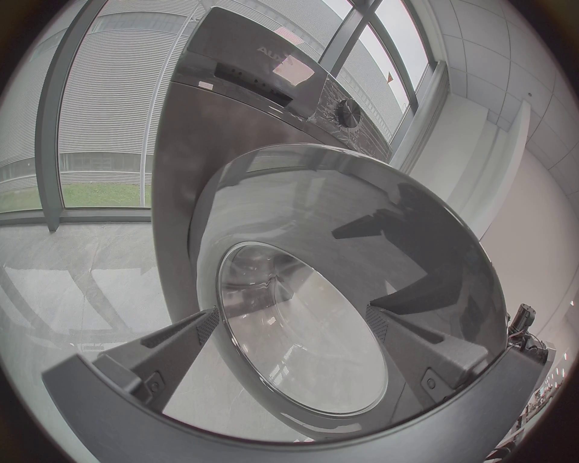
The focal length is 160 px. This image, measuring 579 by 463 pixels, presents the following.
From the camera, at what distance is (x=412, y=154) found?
5.194 feet

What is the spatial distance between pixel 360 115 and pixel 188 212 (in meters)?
0.379

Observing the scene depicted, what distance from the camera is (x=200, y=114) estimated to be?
155mm

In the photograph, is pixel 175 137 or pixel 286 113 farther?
pixel 286 113

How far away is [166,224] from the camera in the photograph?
0.741ft

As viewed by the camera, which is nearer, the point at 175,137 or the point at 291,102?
the point at 175,137

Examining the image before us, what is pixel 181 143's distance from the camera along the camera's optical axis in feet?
0.547

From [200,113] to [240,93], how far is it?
58 mm

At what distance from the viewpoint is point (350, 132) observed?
0.284 meters

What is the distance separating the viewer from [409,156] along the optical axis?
1570 millimetres

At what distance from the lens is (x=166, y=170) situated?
7.00 inches

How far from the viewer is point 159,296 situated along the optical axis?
508mm

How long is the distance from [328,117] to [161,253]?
1.326 feet

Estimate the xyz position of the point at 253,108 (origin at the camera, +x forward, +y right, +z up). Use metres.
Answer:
(0.182, -0.050, 0.172)

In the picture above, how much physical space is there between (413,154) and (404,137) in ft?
0.926

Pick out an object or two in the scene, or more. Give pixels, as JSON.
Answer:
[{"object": "door", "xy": [362, 211]}]

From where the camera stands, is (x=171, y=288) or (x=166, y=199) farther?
(x=171, y=288)

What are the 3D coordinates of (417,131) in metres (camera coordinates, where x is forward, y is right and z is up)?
(1.356, 1.567, 1.213)
